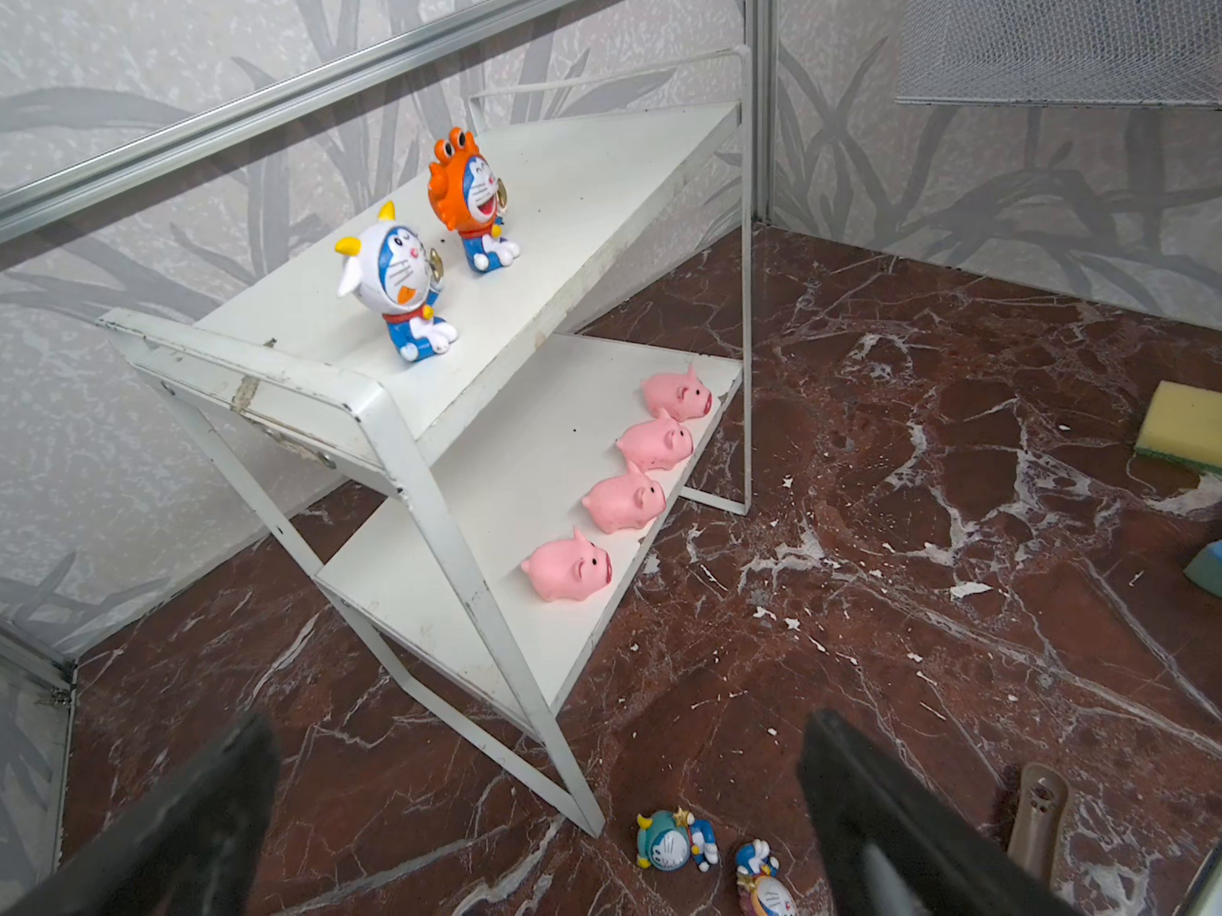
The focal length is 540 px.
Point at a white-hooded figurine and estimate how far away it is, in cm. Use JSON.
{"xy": [390, 273], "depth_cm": 17.0}
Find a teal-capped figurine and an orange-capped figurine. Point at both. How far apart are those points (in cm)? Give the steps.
Teal-capped figurine: pixel (677, 838), depth ≈ 33.6 cm
Orange-capped figurine: pixel (470, 197), depth ≈ 20.8 cm
Offset in the image plane ≈ 34.2 cm
Depth offset = 33.6 - 20.8 = 12.8 cm
Total distance = √(offset in the image plane² + depth offset²) = √(34.2² + 12.8²) = 36.5 cm
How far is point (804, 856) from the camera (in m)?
0.333
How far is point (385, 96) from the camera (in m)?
0.591
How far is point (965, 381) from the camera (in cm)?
55.8
